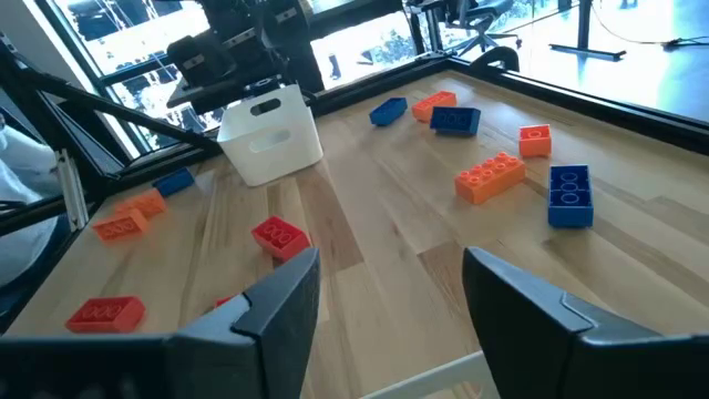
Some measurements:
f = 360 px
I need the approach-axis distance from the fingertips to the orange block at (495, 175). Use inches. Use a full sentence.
Measured along the approach axis, the fingertips are short of the orange block at (495, 175) by 9.7 inches.
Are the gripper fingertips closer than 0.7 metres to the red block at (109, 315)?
Yes
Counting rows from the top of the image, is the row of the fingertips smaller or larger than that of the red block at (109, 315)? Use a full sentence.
The row number is smaller for the fingertips.
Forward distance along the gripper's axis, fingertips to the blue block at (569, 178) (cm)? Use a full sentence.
Along the gripper's pointing direction, the blue block at (569, 178) lies ahead of the fingertips by 20.9 centimetres.
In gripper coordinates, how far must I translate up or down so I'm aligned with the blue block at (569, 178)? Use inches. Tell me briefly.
Shift 1.5 inches down.
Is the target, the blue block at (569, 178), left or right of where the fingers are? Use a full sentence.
To line up with the blue block at (569, 178), the gripper must shift right.
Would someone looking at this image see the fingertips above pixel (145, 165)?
No.
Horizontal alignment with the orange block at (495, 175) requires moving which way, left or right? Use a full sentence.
To bring the tool in line with the orange block at (495, 175), nudge it right.
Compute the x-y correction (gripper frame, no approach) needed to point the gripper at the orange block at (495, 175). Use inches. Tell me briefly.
Move the gripper 4.8 inches right and 1.8 inches down.
